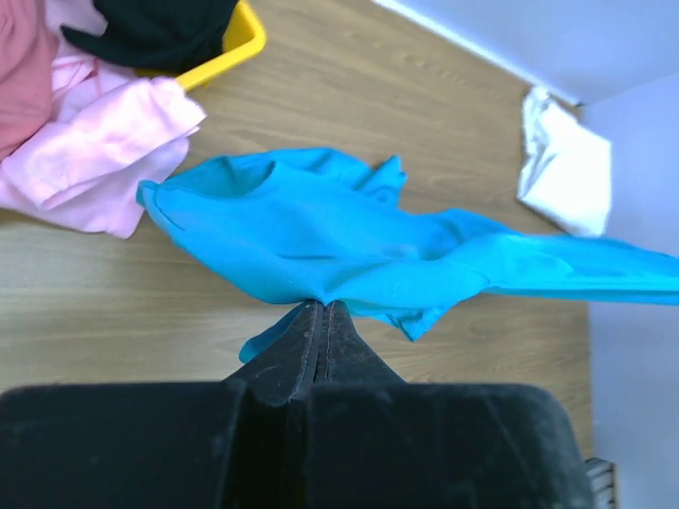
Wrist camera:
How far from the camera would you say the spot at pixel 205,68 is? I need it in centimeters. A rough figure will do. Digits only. 36
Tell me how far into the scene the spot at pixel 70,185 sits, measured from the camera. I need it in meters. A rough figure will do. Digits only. 0.29
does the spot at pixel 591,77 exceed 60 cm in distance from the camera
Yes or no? yes
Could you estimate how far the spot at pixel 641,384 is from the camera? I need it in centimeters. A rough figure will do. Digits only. 77
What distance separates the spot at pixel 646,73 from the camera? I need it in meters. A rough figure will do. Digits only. 0.77
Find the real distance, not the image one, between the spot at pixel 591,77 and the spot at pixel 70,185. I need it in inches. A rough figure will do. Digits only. 35
